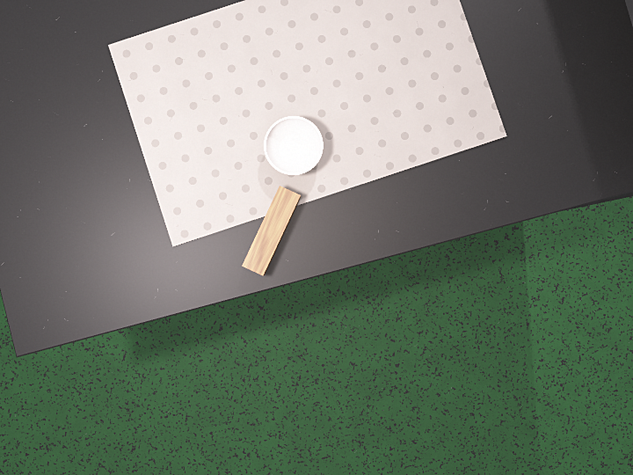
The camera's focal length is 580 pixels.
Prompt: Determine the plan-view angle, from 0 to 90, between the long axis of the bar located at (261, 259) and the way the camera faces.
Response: Approx. 30 deg.

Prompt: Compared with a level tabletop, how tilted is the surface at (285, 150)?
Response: Approx. 0 deg.

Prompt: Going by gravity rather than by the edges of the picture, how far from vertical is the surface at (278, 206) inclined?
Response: Approx. 90 deg.

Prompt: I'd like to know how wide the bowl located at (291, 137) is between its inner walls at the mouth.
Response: Approx. 7.7 centimetres.

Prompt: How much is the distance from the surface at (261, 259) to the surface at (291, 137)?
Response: Approx. 18.1 centimetres.

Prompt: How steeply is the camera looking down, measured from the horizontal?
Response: Approx. 88 deg.

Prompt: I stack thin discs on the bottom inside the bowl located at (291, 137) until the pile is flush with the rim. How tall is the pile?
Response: Approx. 2.5 centimetres.

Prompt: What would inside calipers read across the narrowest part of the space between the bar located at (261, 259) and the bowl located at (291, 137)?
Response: Approx. 1.8 centimetres.

